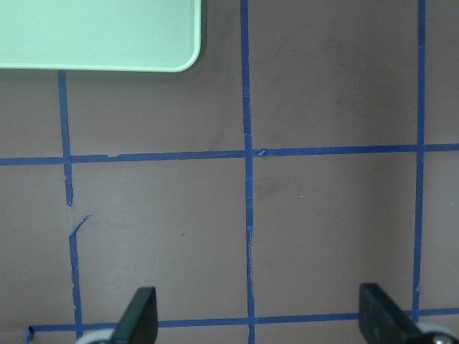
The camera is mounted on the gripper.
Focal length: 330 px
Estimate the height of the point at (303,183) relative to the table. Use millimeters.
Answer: Around 0mm.
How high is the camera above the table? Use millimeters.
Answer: Around 452mm.
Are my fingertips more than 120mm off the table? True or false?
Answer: True.
